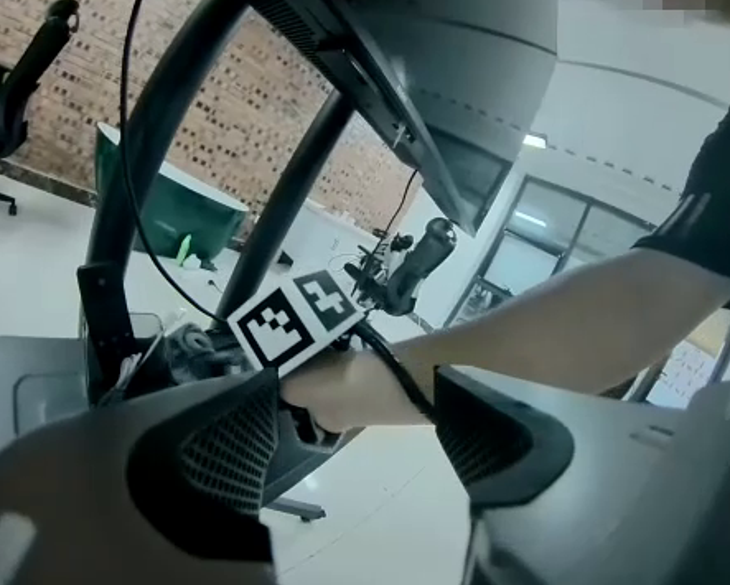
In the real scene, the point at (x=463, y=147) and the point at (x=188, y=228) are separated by 1.8 meters, point to point.
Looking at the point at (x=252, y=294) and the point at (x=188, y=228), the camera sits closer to the point at (x=252, y=294).
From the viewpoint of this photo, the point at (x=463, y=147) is 0.3 meters away.
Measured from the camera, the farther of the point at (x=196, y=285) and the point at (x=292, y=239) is the point at (x=292, y=239).
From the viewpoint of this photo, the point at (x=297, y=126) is 2.0 meters away.
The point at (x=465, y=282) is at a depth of 3.3 meters.
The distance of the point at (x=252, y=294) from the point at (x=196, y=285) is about 1.4 meters.
